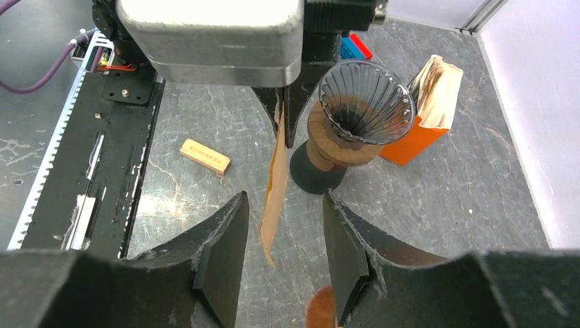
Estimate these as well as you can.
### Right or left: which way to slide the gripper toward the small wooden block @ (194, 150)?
Left, no doubt.

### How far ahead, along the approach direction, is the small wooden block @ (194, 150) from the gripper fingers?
21.9 cm ahead.

